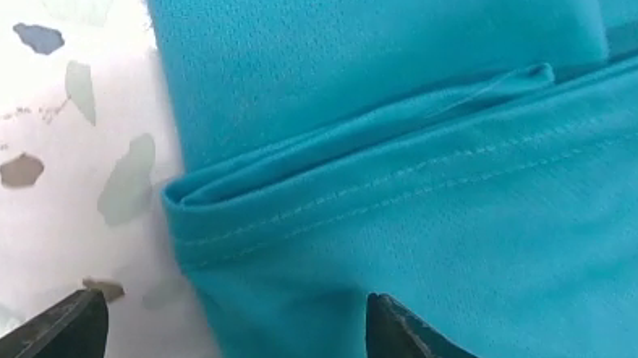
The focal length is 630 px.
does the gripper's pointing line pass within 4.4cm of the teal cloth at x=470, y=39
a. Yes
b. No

b

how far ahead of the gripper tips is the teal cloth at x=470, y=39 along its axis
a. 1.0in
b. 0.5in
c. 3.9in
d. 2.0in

d

